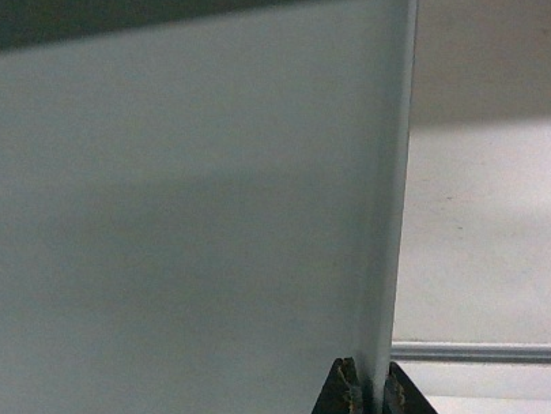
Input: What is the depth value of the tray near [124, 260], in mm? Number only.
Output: 137
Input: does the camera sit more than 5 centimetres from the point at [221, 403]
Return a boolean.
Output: true
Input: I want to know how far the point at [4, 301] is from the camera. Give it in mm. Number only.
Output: 144
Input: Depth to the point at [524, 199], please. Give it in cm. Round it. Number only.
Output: 28
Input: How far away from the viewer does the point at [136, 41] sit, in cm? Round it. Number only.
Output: 17
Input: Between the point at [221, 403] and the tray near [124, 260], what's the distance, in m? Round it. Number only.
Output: 0.05
